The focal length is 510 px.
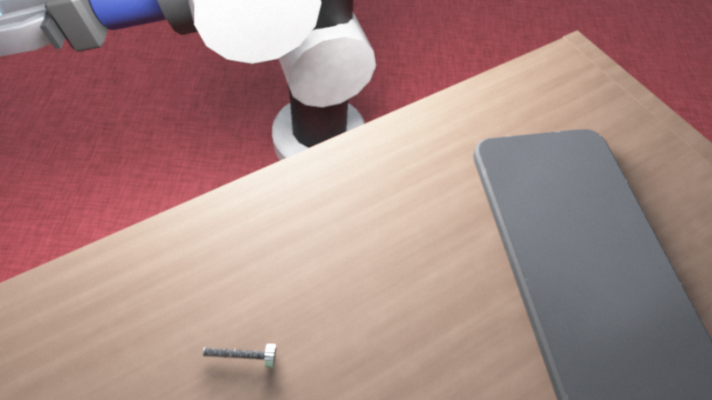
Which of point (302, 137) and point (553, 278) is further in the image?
point (302, 137)

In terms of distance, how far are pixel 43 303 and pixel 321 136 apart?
504 mm

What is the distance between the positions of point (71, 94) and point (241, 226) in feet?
2.311

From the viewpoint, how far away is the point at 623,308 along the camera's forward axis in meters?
0.234

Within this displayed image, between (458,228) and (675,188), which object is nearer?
(458,228)

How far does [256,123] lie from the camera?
2.610 feet

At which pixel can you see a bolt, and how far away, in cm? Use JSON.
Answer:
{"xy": [245, 354], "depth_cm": 21.6}

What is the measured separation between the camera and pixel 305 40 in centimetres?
54.9

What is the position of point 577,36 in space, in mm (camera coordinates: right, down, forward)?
(149, -110, 344)

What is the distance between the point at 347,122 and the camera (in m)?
0.761

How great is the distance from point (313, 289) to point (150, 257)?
8.0 cm

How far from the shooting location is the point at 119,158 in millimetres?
746

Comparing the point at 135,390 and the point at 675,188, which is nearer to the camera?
the point at 135,390

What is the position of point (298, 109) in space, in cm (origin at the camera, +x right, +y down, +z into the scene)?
(-7.5, -12.0, 67.0)

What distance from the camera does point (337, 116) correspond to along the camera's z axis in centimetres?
68.4

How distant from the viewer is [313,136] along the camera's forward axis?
70.5cm

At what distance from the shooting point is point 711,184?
28.4 centimetres

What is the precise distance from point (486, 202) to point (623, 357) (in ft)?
0.312
